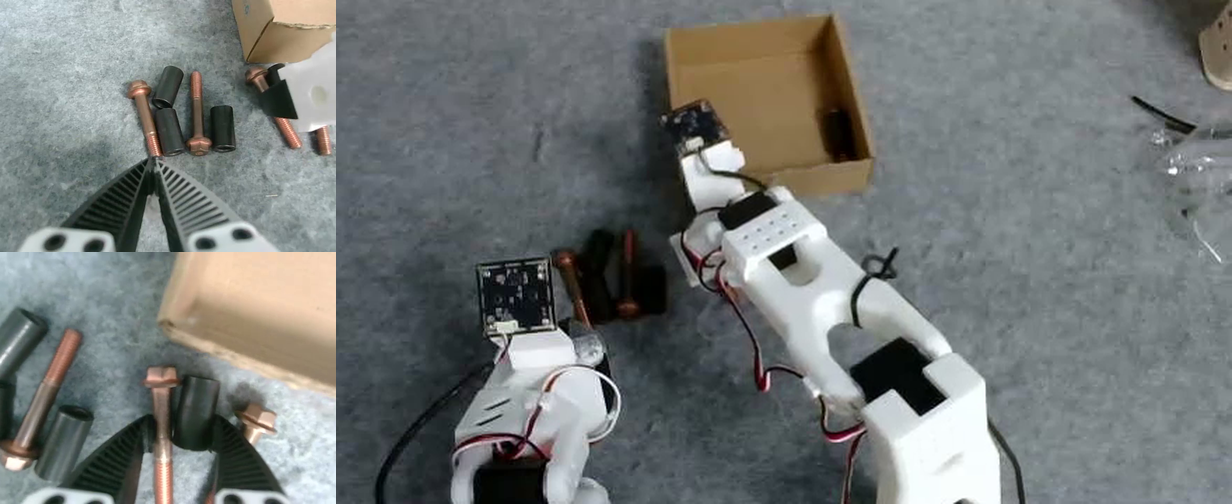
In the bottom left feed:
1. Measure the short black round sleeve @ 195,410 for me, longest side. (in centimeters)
3.5cm
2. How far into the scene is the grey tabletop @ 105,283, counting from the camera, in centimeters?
12.1cm
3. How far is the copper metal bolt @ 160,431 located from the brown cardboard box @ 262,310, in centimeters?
7.8cm
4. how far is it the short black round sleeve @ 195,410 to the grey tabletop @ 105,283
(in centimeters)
7.8cm
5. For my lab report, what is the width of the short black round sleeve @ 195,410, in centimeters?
1.8cm
